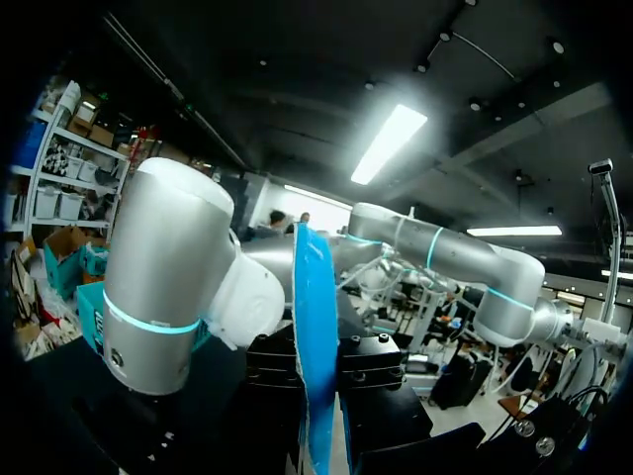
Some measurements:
Q: How far from the camera would you say point (266, 198) is?
Options: 2.77 m | 1.75 m | 1.11 m | 4.39 m
A: 4.39 m
Q: Tell me which of point (208, 110) and point (442, 123) is more distant from the lens.
Options: point (442, 123) | point (208, 110)
A: point (208, 110)
Q: Point (263, 200) farther than point (379, 105) by?
Options: 2.53 m | 1.79 m
A: 2.53 m
Q: What depth does the camera see point (403, 96) at?
Options: 1.60 m | 1.01 m | 2.51 m
A: 1.60 m
Q: Report the depth value at point (204, 148).
Options: 6.31 m | 3.46 m | 21.03 m | 11.52 m
A: 3.46 m
